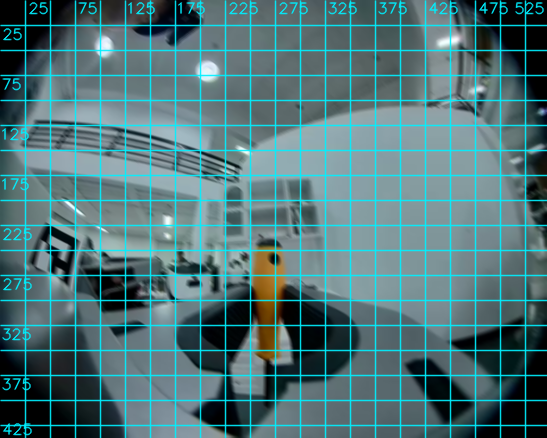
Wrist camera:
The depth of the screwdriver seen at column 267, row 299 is 0.3 feet.
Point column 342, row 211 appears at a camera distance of 4.2 feet.
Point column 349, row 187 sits 4.1 feet from the camera.
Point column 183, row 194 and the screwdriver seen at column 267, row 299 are 8.8 feet apart.
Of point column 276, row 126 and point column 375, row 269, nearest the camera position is point column 375, row 269.
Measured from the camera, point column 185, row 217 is 11.1 feet away.
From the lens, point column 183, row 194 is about 7.0 feet away.
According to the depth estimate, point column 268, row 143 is 8.1 feet from the camera.
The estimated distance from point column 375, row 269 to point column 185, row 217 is 14.0 feet.
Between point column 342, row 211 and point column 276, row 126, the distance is 14.8 feet.
